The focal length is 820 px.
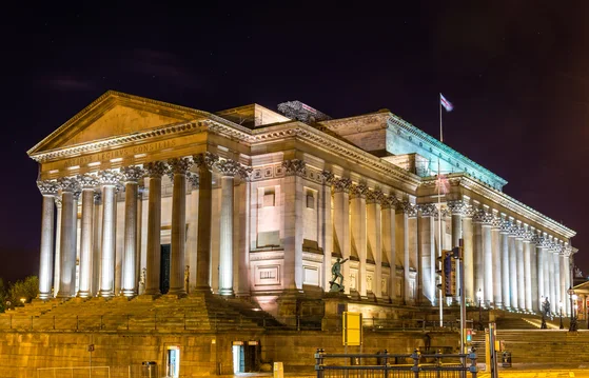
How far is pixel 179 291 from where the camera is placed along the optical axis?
54593mm

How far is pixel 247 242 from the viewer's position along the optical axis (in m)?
59.4

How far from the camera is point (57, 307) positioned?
6068 centimetres

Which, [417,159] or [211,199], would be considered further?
[417,159]

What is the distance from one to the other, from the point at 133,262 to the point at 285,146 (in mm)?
13713

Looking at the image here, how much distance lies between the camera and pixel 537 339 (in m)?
59.0

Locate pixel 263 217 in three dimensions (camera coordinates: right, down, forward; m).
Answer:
(-2.21, 2.06, 59.52)

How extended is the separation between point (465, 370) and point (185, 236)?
4247 cm

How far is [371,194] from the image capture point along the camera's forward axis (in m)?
68.8

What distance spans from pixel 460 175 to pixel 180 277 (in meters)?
31.5

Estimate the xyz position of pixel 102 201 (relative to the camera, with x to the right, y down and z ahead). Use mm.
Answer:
(-14612, 963, 62727)

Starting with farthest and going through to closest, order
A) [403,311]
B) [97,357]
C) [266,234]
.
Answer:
[403,311] → [266,234] → [97,357]

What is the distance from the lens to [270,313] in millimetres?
56666

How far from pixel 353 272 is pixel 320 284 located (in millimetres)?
5191

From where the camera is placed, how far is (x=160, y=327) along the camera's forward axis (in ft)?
158

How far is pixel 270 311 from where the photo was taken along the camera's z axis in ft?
186

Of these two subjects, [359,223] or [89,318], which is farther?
[359,223]

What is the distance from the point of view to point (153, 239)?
186ft

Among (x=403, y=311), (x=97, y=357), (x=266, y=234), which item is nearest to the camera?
(x=97, y=357)

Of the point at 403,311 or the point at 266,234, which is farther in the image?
the point at 403,311

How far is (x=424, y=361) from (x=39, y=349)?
24.3 metres

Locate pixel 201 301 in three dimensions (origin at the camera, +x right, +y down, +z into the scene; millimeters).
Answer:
(-5877, 7147, 52180)

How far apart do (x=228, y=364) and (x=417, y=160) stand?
37356 mm
